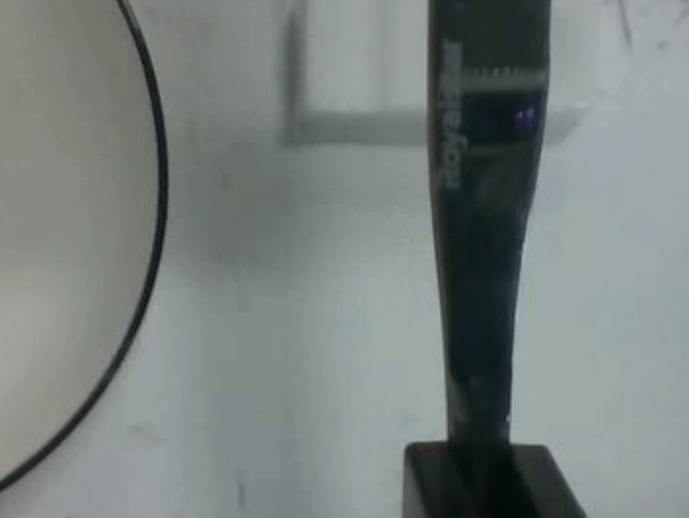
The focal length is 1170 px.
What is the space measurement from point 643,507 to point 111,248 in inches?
5.98

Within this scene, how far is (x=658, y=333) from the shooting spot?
30.7 cm

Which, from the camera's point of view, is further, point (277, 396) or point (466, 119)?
point (277, 396)

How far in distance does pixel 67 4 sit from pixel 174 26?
0.027 m

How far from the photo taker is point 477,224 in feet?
0.550

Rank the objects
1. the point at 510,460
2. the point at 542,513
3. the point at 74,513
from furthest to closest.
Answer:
1. the point at 74,513
2. the point at 510,460
3. the point at 542,513

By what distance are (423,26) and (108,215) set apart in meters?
0.090

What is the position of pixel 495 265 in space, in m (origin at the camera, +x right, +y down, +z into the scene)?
(0.022, 0.001, 0.169)

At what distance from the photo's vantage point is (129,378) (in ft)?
0.984

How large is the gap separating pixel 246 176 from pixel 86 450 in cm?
8.2

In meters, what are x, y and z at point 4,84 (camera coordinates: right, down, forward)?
(-0.085, -0.044, 0.293)

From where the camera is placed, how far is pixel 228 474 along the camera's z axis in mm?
302

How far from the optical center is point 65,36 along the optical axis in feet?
0.953

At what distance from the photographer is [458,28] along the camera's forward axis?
0.526 feet

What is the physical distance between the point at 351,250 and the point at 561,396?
0.066 m

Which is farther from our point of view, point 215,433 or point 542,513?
point 215,433

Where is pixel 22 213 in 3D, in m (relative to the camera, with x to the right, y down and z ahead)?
(-0.081, -0.012, 0.294)

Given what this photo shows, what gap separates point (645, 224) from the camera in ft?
1.004

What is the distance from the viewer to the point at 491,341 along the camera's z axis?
0.173m

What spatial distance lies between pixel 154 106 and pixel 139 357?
6.8 cm

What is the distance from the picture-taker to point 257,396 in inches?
11.88

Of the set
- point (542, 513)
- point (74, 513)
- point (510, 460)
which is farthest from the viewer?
point (74, 513)

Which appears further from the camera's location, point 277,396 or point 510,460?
point 277,396
